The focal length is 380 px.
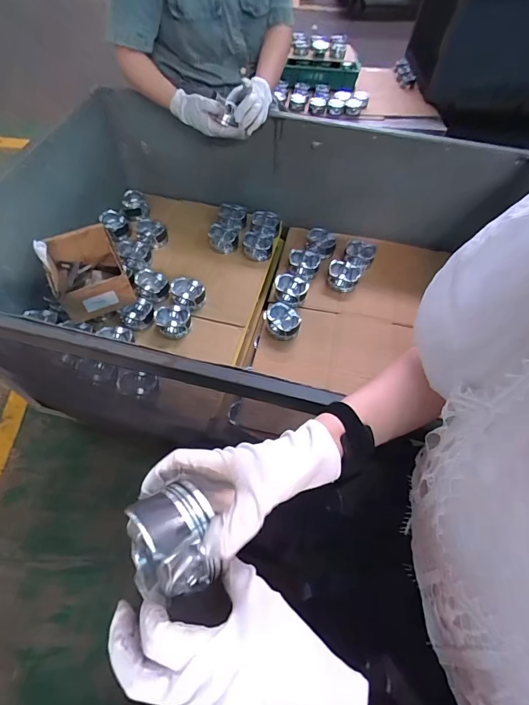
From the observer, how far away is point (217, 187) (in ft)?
3.63

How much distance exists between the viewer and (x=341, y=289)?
0.97 metres

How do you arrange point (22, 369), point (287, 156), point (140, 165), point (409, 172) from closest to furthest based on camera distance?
point (22, 369) → point (409, 172) → point (287, 156) → point (140, 165)

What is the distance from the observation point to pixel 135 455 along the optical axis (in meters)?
1.07

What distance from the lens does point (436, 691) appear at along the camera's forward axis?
409 mm

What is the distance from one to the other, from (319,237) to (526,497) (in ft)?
2.90

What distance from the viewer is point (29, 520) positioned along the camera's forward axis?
1010 millimetres

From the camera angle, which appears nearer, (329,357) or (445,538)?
(445,538)

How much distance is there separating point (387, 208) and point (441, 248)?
8.24 inches

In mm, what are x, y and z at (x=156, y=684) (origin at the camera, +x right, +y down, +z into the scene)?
(-67, 207, 235)

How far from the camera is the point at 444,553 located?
0.30 meters

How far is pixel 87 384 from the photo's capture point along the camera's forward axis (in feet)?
2.43

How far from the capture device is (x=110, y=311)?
2.908 ft

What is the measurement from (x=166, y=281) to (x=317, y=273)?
1.281ft

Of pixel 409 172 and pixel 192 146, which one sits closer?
pixel 409 172

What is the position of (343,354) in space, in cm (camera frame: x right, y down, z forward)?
(18.6, 0.4, 88.7)

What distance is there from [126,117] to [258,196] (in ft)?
1.28

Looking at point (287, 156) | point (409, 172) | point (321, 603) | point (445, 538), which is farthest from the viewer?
point (287, 156)

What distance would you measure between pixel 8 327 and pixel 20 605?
29.66 inches

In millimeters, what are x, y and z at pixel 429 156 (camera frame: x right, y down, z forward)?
(368, -438, 844)

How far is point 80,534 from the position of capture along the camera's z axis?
1.00 m

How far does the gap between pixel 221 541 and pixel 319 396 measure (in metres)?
0.28

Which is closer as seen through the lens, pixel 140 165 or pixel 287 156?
pixel 287 156
